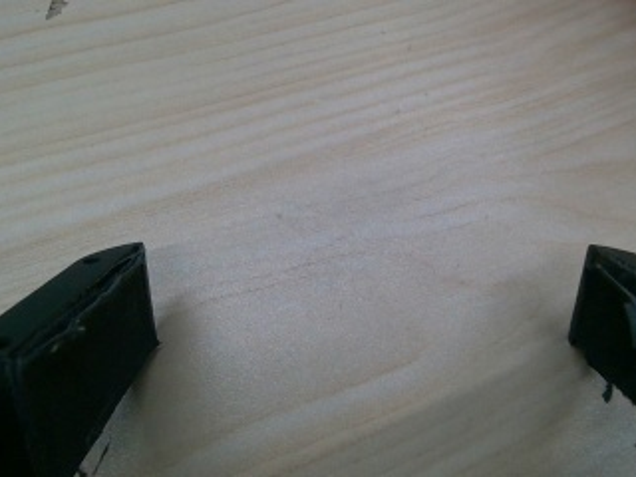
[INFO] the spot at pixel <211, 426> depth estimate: 4 inches
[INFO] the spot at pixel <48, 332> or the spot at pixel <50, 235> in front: The spot at pixel <48, 332>
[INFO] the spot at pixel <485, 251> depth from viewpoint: 5 inches
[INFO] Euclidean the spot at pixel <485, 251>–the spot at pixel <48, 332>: 5 inches
